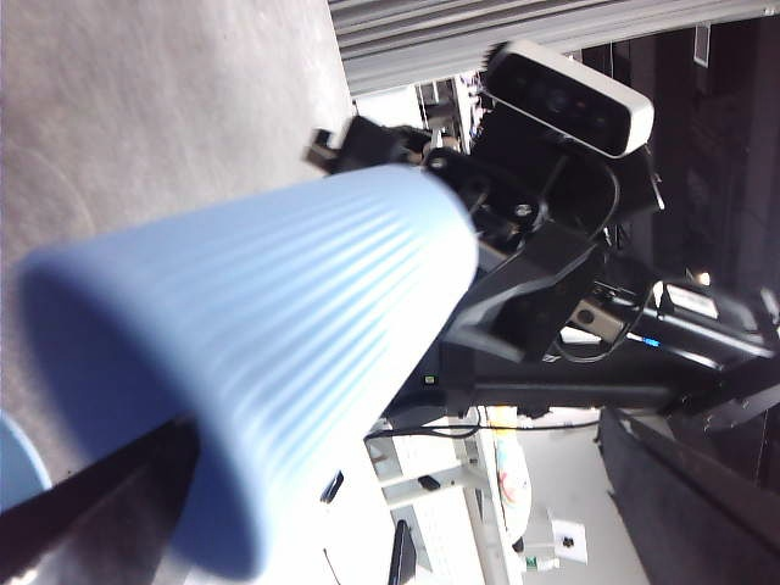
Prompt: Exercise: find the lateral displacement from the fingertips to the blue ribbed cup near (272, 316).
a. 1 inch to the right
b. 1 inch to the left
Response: b.

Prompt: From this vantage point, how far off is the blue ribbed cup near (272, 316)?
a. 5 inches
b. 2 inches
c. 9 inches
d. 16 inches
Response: a.

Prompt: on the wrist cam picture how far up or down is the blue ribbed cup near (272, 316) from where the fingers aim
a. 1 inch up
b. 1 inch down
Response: a.

